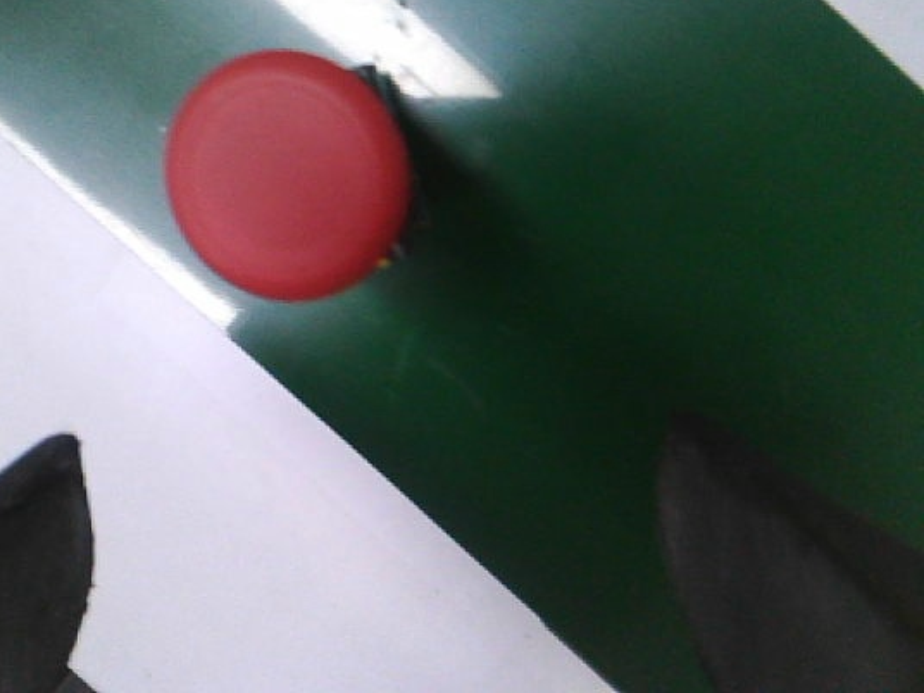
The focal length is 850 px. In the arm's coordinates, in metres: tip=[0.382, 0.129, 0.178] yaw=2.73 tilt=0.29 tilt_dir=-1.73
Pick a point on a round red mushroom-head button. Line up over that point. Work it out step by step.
Round red mushroom-head button: pixel (287, 157)
Going straight down, the gripper lands at: (412, 360)
Error right in the image ≈ -0.017 m
Error up in the image ≈ 0.047 m
Image right, in the arm's axes = (cos(yaw), sin(yaw)) = (cos(2.73), sin(2.73)) = (-0.916, 0.400)
Image up, in the arm's axes = (-sin(yaw), cos(yaw)) = (-0.400, -0.916)
Move = error right · image right + error up · image up = -0.017 · (-0.916, 0.400) + 0.047 · (-0.400, -0.916) = (-0.003, -0.050) m
Target = tip + move = (0.382, 0.129) + (-0.003, -0.050) = (0.379, 0.079) m
Distance to move = √((-0.003)² + (-0.050)²) = 0.050 m
Lined up before moving (within 0.02 m)? 0.050 ≥ 0.02, so no
